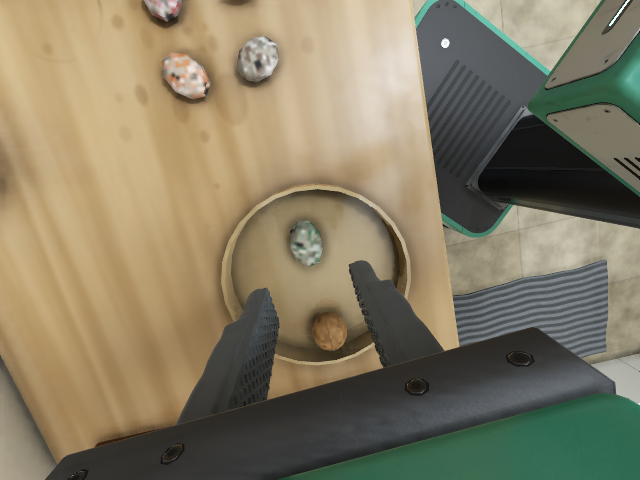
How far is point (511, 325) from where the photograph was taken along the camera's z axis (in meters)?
1.275

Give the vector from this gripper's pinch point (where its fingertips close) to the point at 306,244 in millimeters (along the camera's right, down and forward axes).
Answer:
(-7, -27, 76)

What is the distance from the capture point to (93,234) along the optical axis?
0.270 metres

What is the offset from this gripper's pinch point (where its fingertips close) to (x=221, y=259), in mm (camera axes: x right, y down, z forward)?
(-83, -14, 97)

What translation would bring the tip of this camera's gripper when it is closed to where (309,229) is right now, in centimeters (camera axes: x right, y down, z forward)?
(-0.5, -4.0, 7.6)

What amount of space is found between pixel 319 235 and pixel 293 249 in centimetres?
2.4

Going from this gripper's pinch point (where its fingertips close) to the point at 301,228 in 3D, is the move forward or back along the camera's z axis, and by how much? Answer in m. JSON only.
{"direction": "forward", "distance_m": 0.076}

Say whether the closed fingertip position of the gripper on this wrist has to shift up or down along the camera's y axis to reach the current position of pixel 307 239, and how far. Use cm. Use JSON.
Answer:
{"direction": "up", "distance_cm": 3.1}

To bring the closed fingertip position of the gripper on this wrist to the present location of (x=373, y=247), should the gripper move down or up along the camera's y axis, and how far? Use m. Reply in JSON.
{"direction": "up", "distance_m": 0.024}

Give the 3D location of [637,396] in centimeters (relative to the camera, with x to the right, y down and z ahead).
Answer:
(113.3, 55.8, 114.2)

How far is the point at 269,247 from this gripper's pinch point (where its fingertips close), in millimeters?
105

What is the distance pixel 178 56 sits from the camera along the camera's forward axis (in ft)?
0.757

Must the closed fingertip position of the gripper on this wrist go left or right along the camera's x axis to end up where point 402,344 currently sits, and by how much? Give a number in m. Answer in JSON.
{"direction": "right", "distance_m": 0.028}

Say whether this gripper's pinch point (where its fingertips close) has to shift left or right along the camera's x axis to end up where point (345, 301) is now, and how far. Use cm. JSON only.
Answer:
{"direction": "right", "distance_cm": 2.7}

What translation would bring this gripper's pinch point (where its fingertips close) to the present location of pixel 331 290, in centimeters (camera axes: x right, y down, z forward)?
(1.4, 1.5, 10.6)

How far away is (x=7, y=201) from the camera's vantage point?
26.1 cm

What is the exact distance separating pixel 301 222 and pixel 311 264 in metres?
0.036

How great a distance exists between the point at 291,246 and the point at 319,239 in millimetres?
24

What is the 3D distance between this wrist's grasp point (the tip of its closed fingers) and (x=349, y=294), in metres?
0.113

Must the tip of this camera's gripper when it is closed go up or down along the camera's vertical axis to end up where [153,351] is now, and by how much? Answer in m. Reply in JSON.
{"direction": "down", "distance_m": 0.073}
